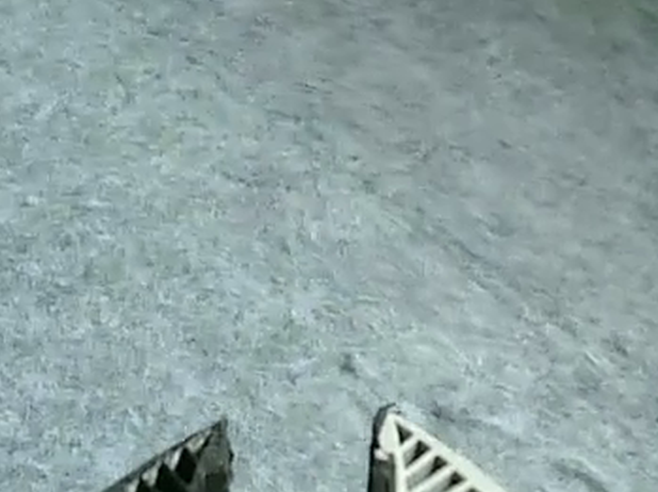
- The point at x=21, y=181 nearer to the lens than the point at x=602, y=119? True or false?
- true
- What's the camera's distance to the point at x=362, y=344?
- 9.0 inches
- I need to know which of the point at x=655, y=204 and the point at x=34, y=466 is farther from the camera.
- the point at x=655, y=204
- What's the depth of the point at x=410, y=161 in this frame?
- 10.7 inches
- Guess how far the point at x=394, y=106 is from the lens.
- 11.2 inches
- What is the distance between the point at x=655, y=204 and the point at x=34, y=466, measured point to point?
- 7.8 inches
